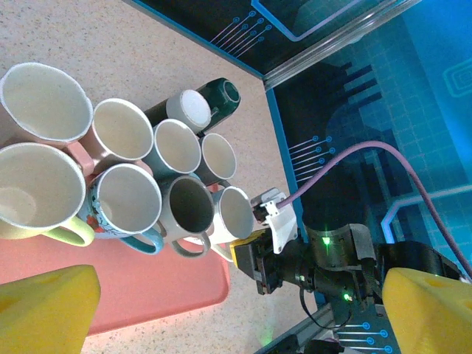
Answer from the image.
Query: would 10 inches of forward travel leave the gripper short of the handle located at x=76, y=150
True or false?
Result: false
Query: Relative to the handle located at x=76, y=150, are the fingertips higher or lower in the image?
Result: lower
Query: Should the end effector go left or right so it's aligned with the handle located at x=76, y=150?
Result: left
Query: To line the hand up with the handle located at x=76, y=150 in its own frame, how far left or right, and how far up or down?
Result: left 6.8 inches / down 1.5 inches
